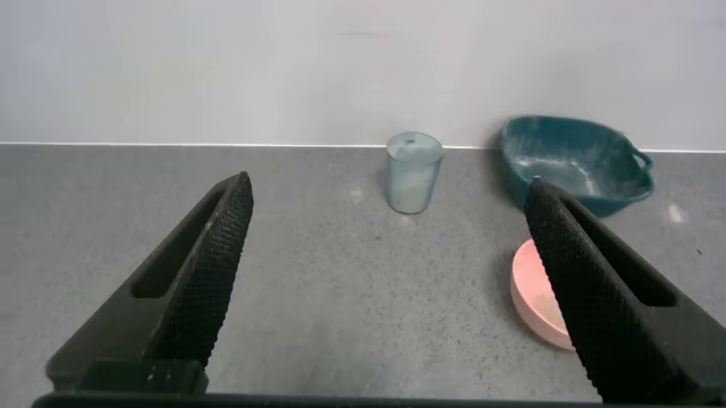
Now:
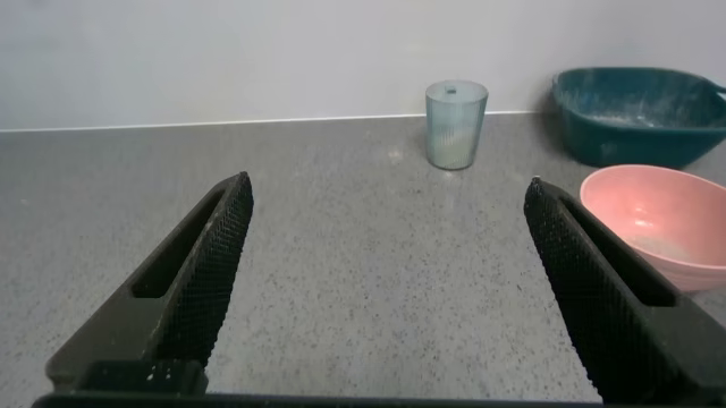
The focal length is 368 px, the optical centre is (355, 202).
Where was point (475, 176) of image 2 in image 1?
[429, 221]
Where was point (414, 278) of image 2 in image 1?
[371, 332]
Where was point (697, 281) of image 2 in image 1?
hidden
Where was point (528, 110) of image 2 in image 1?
[480, 146]
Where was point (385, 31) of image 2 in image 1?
[349, 70]
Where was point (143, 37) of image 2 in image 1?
[97, 60]
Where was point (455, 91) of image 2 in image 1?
[414, 141]
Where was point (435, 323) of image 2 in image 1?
[388, 379]
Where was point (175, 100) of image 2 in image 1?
[133, 121]
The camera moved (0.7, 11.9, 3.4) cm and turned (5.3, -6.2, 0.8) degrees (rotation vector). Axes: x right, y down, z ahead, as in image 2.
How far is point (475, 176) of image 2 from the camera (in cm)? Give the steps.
Match in image 1: (429, 221)
Lens distortion: small
Without the rotation = (429, 221) rotated by (-5.3, 6.2, -0.8) degrees = (473, 255)
Parallax in y = 255 - 176 = 79 px
Pixels from centre = 255 - 202 = 53 px
Depth = (focal length * move down - pixels from centre * move ahead) / parallax = (368 * 11.9 - 53 * 3.4) / 79 = (4379.2 - 180.2) / 79 = 4199 / 79 = 53.2 cm
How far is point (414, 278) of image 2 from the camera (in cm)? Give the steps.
Match in image 1: (371, 332)
Lens distortion: small
Without the rotation = (371, 332) rotated by (-5.3, 6.2, -0.8) degrees = (415, 373)
Parallax in y = 373 - 278 = 95 px
Pixels from centre = 373 - 202 = 171 px
Depth = (focal length * move down - pixels from centre * move ahead) / parallax = (368 * 11.9 - 171 * 3.4) / 95 = (4379.2 - 581.4) / 95 = 3797.8 / 95 = 40.0 cm
